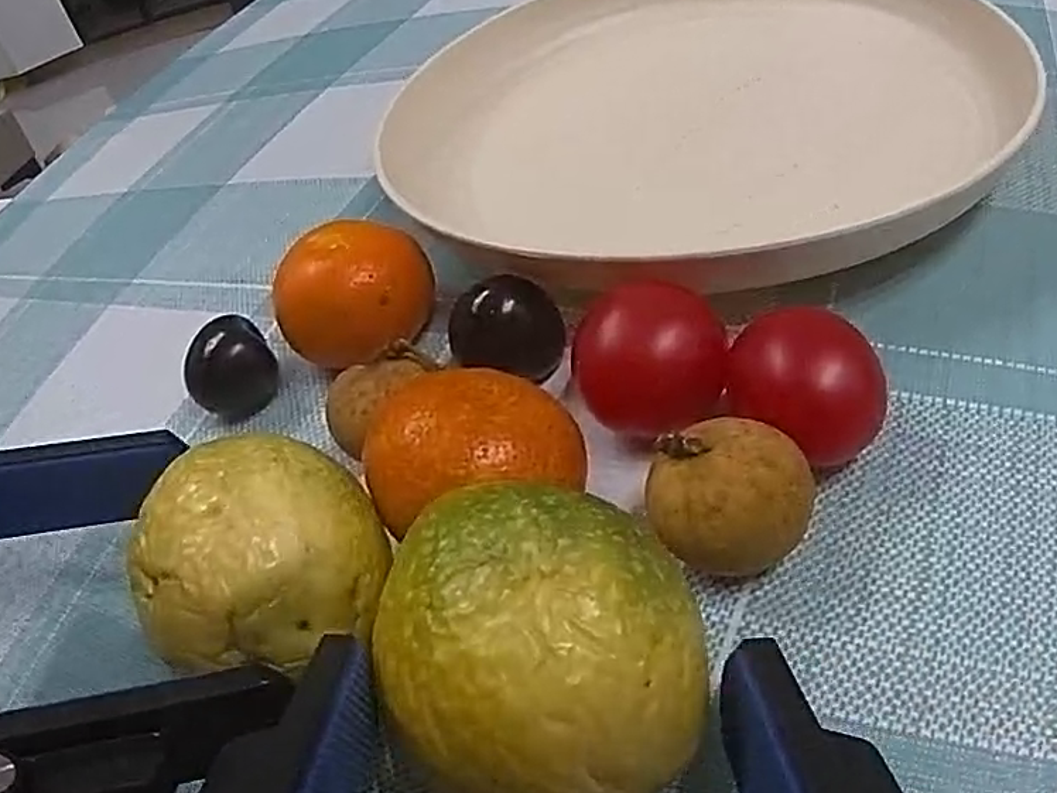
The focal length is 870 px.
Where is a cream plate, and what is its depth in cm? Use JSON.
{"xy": [728, 120], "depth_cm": 24.7}
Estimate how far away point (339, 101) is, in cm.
34.8
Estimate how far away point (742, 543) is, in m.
0.14
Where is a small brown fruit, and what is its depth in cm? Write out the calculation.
Location: (728, 484)
Endpoints: (646, 497), (814, 497)
Size in pixels = 814 - 646 = 168 px
Real size ≈ 2.8 cm
Depth = focal length · real size / size in pixels = 870 · 2.8 / 168 = 14.5 cm
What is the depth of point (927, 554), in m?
0.14
